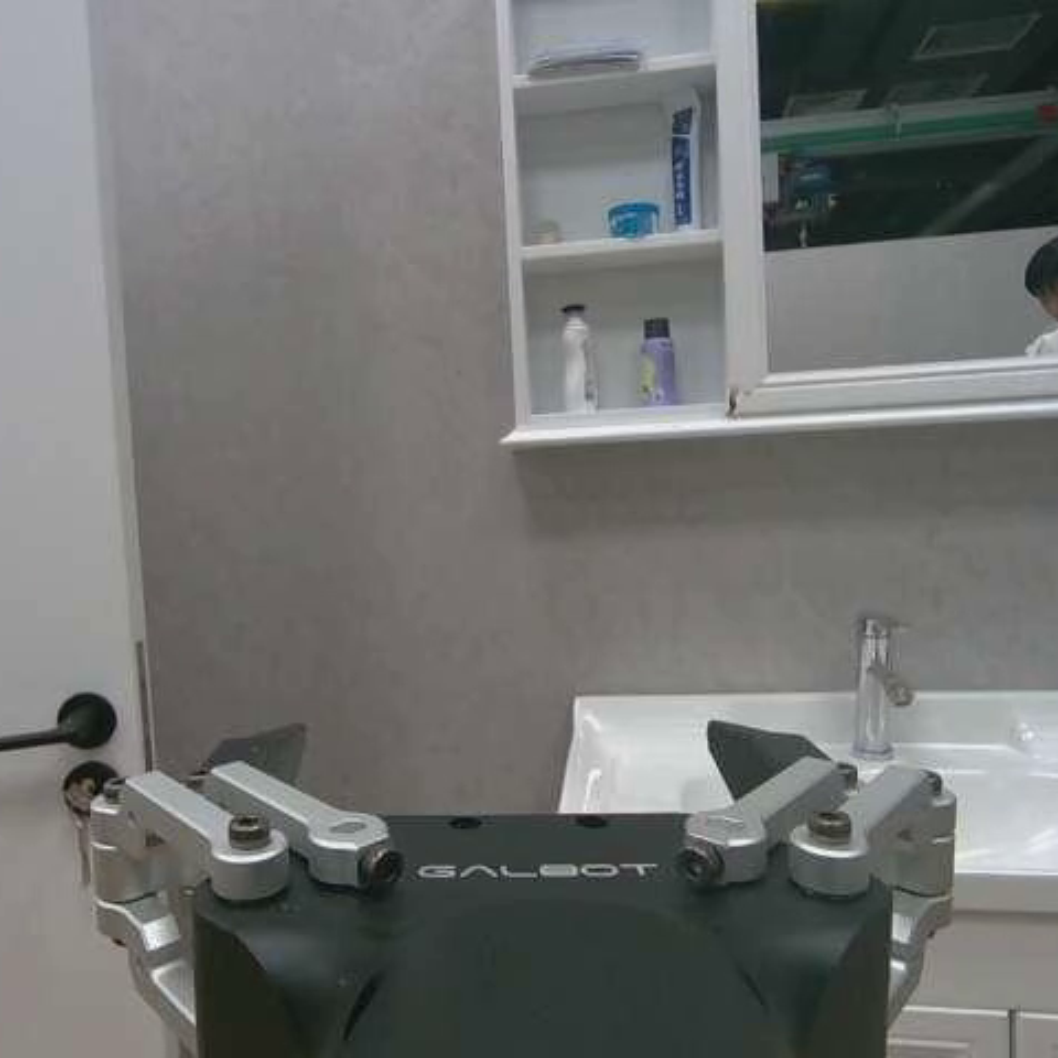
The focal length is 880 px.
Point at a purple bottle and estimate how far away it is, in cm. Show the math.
Pixel: (660, 353)
Opposite edges: (650, 318), (660, 403)
Size in pixels = sqrt((660 - 650)^2 + (403 - 318)^2) = 86 px
Physical size: about 2.6 cm
Depth = focal length * physical size / size in pixels = 880 * 2.6 / 86 = 26.6 cm
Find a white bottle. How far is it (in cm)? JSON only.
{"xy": [580, 384], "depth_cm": 26.7}
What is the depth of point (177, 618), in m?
0.298
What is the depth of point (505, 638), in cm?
27.9
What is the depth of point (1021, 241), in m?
0.166
